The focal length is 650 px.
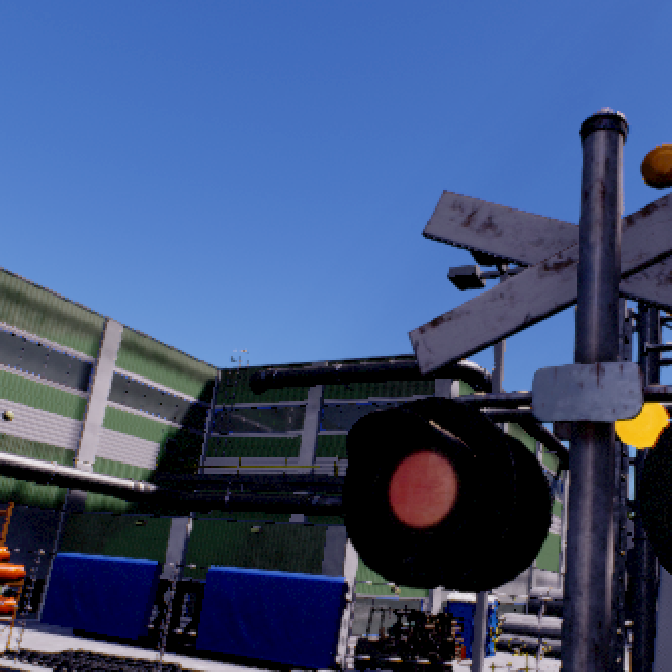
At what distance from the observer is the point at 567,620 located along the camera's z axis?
2142 millimetres

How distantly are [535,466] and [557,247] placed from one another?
1027 mm

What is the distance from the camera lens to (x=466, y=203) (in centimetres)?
337

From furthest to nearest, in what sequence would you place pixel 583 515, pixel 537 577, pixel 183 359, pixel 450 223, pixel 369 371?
1. pixel 537 577
2. pixel 183 359
3. pixel 369 371
4. pixel 450 223
5. pixel 583 515

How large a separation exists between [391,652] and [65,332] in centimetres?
2230

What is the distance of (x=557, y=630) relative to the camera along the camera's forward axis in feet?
105

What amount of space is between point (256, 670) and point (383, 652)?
4.47 metres

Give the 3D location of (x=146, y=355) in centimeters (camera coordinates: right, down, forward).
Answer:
(-1004, 136, 3813)

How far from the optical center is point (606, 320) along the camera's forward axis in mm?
2502

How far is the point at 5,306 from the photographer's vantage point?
106 feet

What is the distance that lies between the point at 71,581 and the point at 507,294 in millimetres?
18843

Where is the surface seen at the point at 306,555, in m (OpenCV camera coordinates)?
(-1.06, 8.52, 24.53)

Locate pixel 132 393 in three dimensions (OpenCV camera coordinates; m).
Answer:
(-10.62, 3.39, 37.17)

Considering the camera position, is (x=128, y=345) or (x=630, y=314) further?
(x=128, y=345)

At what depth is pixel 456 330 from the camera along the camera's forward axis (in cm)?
307

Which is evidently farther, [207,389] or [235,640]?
[207,389]

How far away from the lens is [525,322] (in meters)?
2.89

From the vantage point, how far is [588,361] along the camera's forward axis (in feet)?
8.09

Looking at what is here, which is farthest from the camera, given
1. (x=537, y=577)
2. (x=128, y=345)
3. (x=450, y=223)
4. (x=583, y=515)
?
(x=537, y=577)

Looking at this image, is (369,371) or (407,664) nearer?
(407,664)

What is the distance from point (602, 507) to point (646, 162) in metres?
1.49

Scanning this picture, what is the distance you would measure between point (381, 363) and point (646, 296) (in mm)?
31353

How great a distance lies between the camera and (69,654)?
21.0 m
